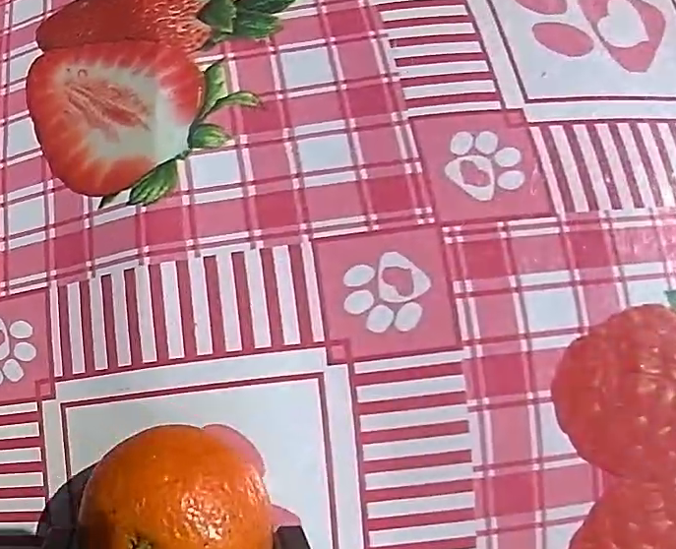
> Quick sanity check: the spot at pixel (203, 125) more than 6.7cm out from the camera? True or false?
True.
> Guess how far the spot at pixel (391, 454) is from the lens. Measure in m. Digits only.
0.129
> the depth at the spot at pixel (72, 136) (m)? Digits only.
0.153
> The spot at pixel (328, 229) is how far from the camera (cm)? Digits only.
14.3
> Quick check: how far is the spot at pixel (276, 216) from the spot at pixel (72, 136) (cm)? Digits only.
6.2
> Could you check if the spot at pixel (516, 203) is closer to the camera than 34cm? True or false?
True.
